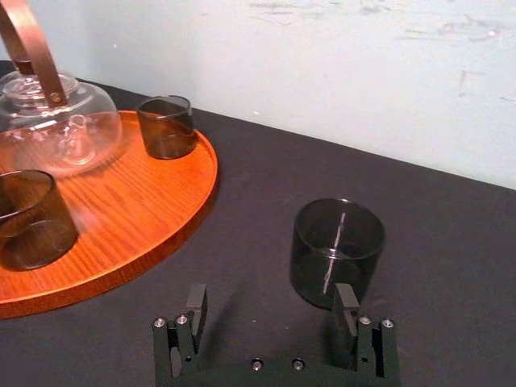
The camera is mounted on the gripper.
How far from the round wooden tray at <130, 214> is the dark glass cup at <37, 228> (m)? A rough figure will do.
0.09 m

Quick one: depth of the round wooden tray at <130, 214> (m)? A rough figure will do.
0.32 m

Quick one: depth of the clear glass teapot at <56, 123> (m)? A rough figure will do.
0.33 m

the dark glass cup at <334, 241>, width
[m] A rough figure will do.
0.06 m

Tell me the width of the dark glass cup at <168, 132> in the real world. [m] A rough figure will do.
0.06 m

